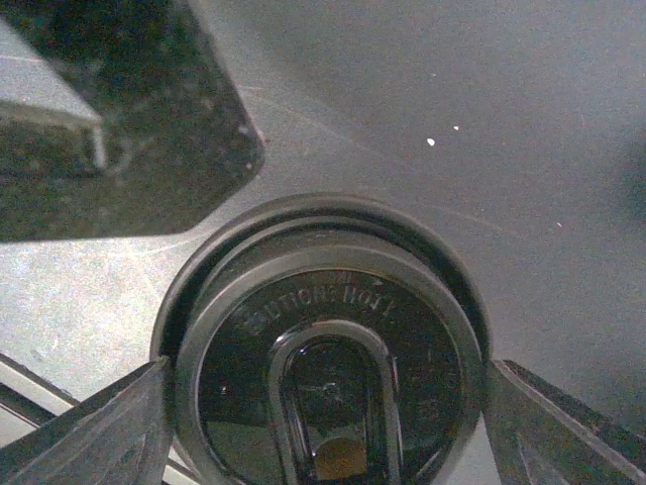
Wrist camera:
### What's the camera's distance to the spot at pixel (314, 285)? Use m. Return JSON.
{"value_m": 0.086}

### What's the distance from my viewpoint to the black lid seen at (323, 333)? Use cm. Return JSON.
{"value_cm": 8.7}

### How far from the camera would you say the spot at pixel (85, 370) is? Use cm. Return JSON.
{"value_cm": 19.7}

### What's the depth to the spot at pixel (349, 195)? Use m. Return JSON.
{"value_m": 0.207}

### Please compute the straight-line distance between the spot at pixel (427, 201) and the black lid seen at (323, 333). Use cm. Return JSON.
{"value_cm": 15.6}

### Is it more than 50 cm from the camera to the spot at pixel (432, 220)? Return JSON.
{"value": false}

